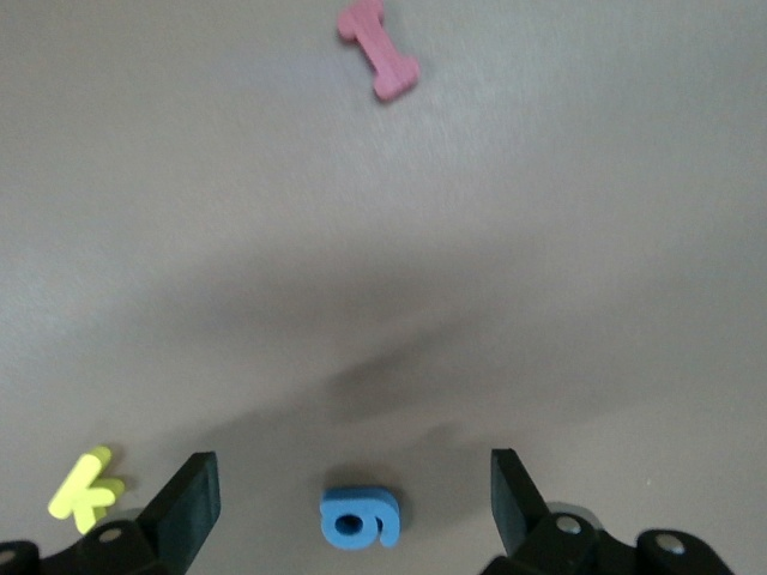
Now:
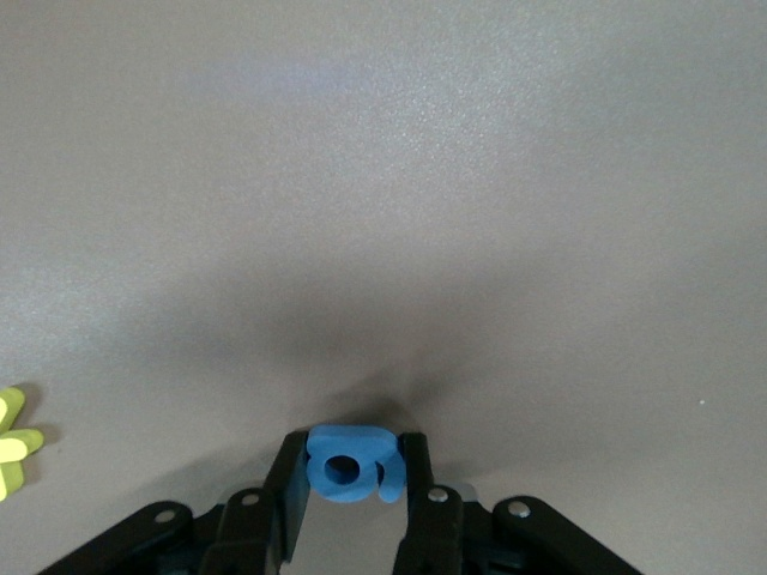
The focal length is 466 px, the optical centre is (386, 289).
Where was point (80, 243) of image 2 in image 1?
[163, 343]
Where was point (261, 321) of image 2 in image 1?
[301, 409]
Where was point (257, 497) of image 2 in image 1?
on the gripper
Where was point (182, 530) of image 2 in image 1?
on the gripper
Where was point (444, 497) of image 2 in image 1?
on the gripper
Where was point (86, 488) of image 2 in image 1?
hidden
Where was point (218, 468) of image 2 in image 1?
[260, 515]
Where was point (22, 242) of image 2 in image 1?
[117, 339]
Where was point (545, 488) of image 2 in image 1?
hidden
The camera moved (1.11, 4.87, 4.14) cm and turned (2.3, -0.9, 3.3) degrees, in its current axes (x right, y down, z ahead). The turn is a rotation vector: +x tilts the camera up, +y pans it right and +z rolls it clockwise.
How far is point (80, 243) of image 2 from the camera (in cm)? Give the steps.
Same point in image 1: (163, 343)
Lens distortion: small
With the camera's turn undone = (163, 343) rotated by (-2.3, 0.9, -3.3) degrees = (175, 374)
Parallax in y = 374 - 243 = 131 px
Pixels from centre = 374 - 289 = 85 px
Depth = (focal length × move down - pixels from centre × move ahead) / parallax = (466 × 4.87 - 85 × 4.14) / 131 = (2269.42 - 351.9) / 131 = 1917.52 / 131 = 14.6 cm
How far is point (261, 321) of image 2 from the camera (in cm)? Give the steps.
Same point in image 1: (301, 409)
Lens distortion: small
With the camera's turn undone = (301, 409) rotated by (-2.3, 0.9, -3.3) degrees = (315, 433)
Parallax in y = 433 - 321 = 112 px
Pixels from centre = 433 - 289 = 144 px
Depth = (focal length × move down - pixels from centre × move ahead) / parallax = (466 × 4.87 - 144 × 4.14) / 112 = (2269.42 - 596.16) / 112 = 1673.26 / 112 = 14.9 cm
